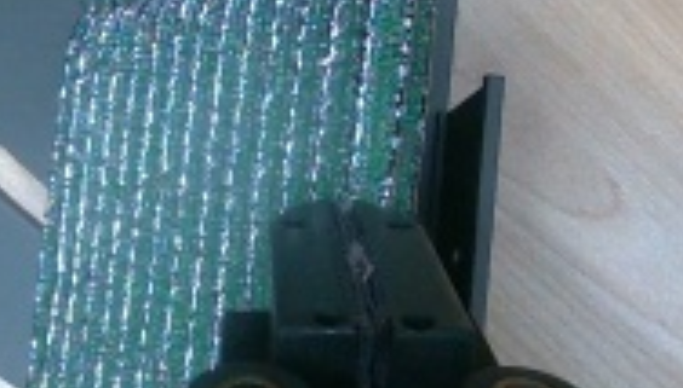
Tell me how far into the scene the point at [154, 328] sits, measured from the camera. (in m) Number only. 0.152
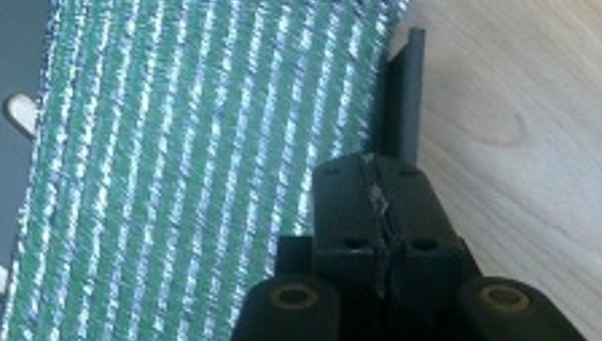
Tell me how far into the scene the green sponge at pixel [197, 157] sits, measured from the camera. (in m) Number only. 0.129
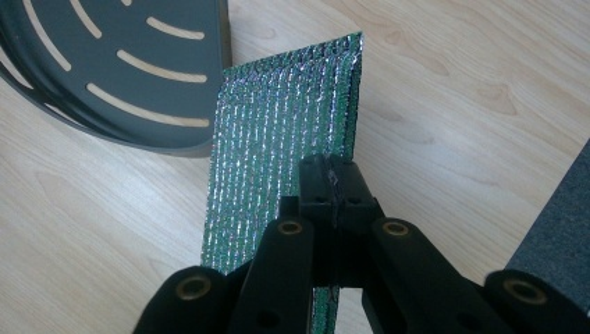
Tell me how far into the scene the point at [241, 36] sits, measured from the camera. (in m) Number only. 0.271
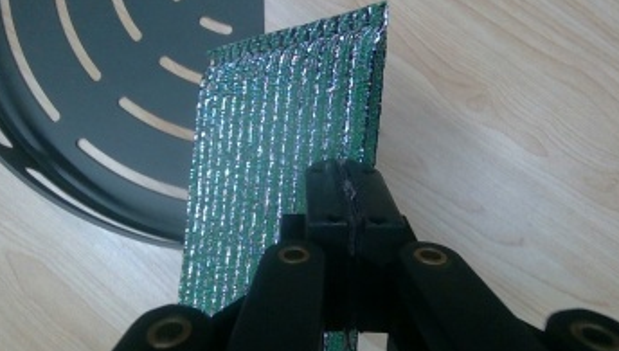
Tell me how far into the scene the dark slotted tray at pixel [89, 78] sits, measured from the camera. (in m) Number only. 0.271
